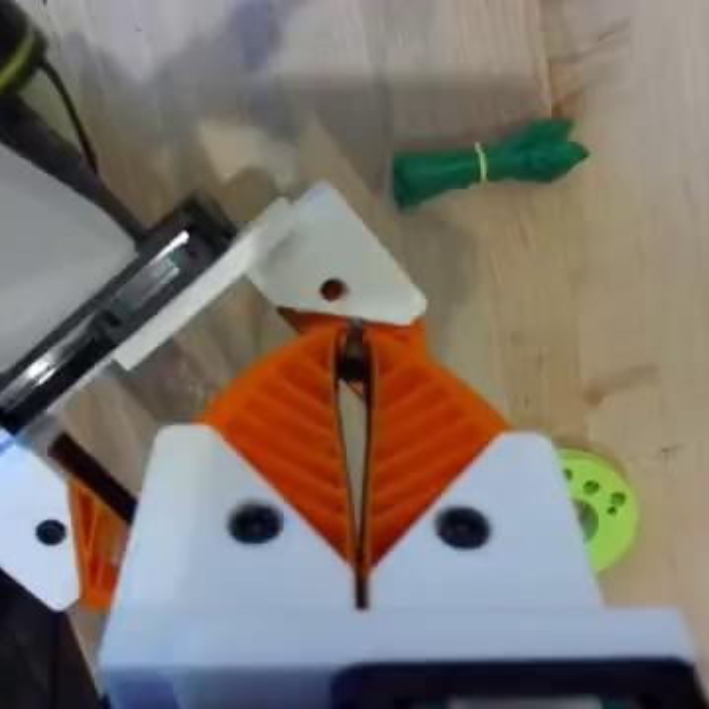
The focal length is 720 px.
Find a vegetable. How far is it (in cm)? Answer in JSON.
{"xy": [489, 160], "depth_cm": 36.8}
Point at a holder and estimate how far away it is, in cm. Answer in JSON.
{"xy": [138, 296], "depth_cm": 21.2}
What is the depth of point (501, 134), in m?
0.386
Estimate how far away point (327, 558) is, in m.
0.134
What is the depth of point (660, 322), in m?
0.420
